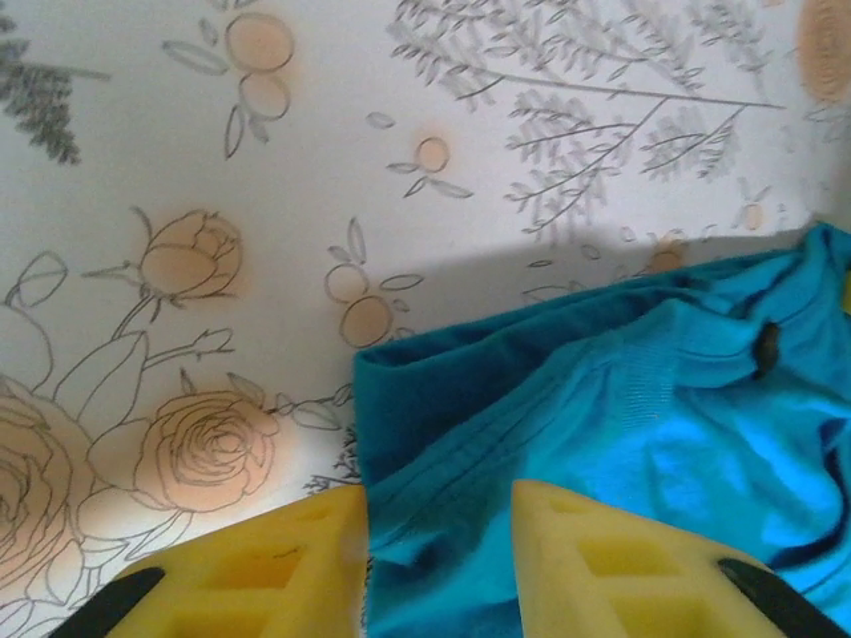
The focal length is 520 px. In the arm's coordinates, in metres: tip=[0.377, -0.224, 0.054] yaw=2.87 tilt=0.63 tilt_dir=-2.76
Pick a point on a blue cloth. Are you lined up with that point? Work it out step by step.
Blue cloth: pixel (618, 395)
Spot straight below the gripper: (407, 484)
Gap right in the picture: about 0.051 m
Gap up in the picture: about 0.014 m
Picture right, in the arm's axes = (cos(yaw), sin(yaw)) = (cos(2.87), sin(2.87)) = (-0.963, 0.268)
Picture up, in the arm's axes = (-sin(yaw), cos(yaw)) = (-0.268, -0.963)
Move = gap right * picture right + gap up * picture up = 0.051 * (-0.963, 0.268) + 0.014 * (-0.268, -0.963) = (-0.053, 0.000) m
New position = tip + move = (0.377, -0.224) + (-0.053, 0.000) = (0.324, -0.224) m
Distance to move = sqrt((-0.053)^2 + 0.000^2) = 0.053 m
Lined up (within 0.02 m)? 0.053 >= 0.02, so no
